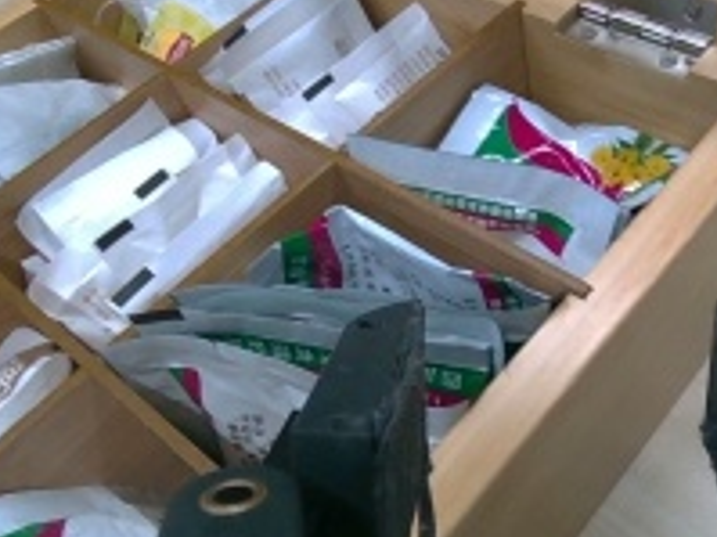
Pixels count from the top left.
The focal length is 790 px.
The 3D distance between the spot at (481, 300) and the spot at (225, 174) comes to 8.9 cm.
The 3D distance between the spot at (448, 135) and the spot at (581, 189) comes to 5.4 cm.
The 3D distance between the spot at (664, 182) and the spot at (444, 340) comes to 6.7 cm.
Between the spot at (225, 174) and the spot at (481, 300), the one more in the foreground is the spot at (481, 300).
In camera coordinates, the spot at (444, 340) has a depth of 14.5 cm.
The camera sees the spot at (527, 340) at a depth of 14.7 cm.
